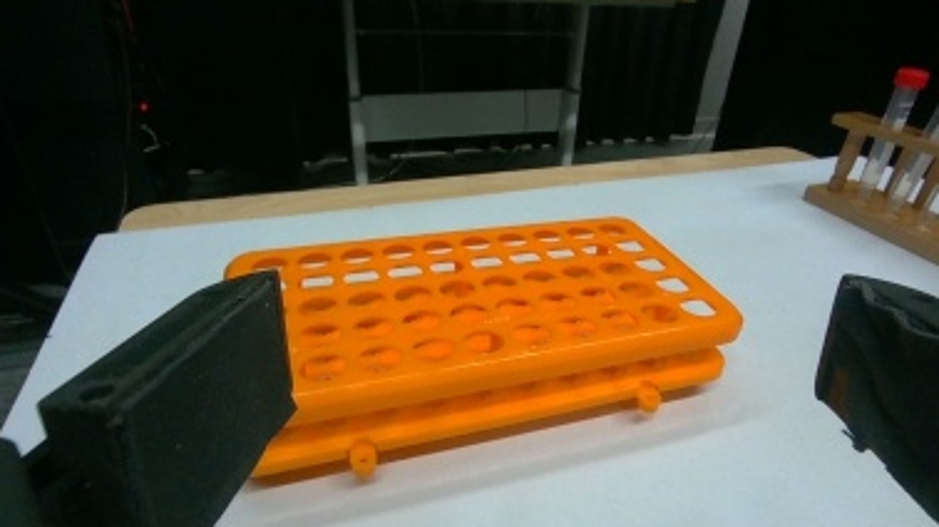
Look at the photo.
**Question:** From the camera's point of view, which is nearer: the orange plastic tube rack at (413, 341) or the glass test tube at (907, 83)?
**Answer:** the orange plastic tube rack

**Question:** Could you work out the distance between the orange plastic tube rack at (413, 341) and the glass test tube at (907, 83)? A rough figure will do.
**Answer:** 455 mm

